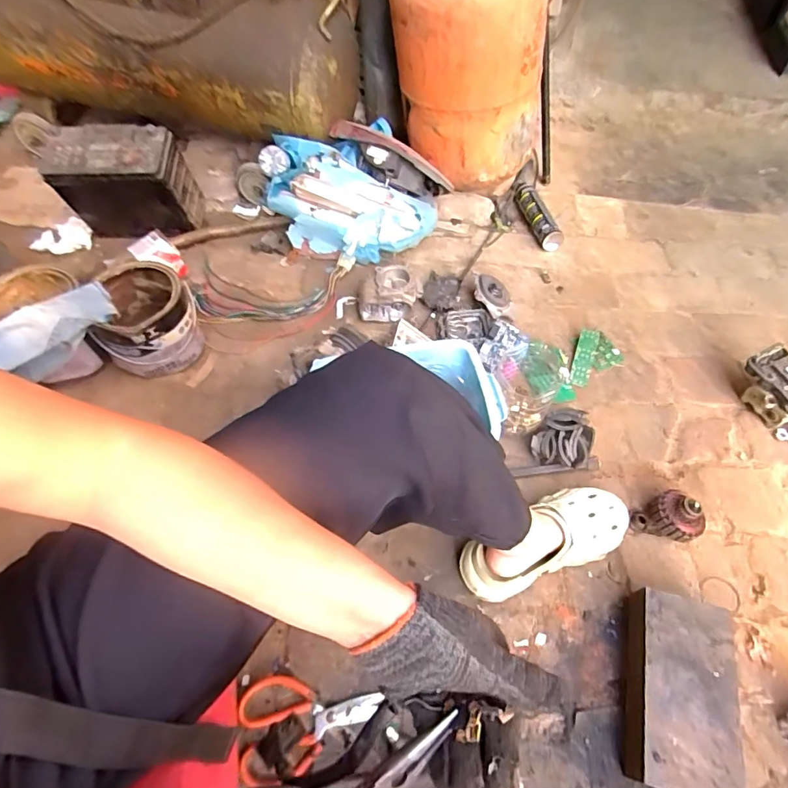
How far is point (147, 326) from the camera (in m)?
0.847
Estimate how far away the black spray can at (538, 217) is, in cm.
118.7
